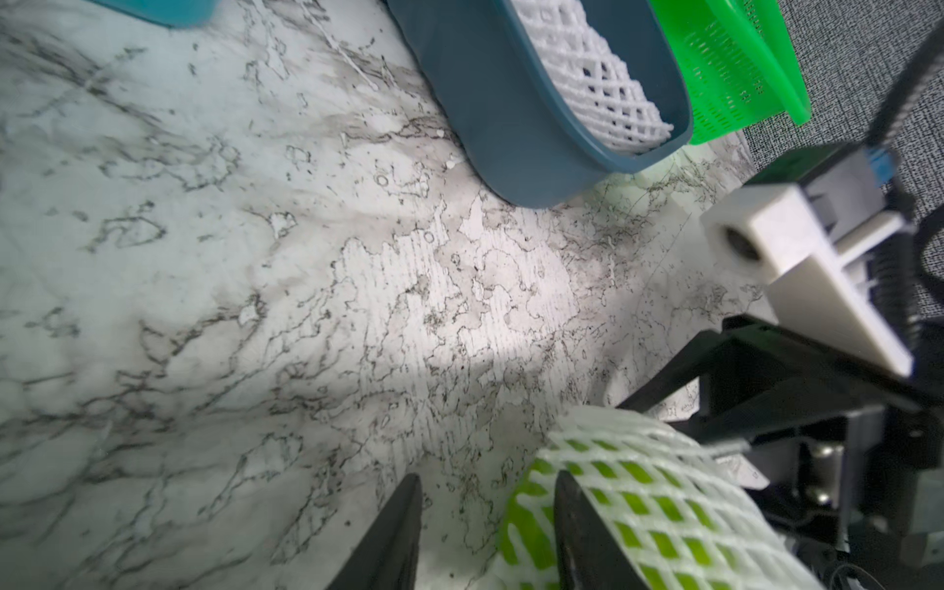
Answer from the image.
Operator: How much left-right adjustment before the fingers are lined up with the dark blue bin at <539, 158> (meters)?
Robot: That's 0.025 meters right.
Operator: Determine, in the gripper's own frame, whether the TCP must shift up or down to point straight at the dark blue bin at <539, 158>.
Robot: It's up.
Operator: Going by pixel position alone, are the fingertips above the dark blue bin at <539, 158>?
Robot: No.
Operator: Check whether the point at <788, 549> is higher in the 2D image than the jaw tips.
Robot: No.
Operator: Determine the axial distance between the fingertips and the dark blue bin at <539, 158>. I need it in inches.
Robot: Around 3.6 inches forward.
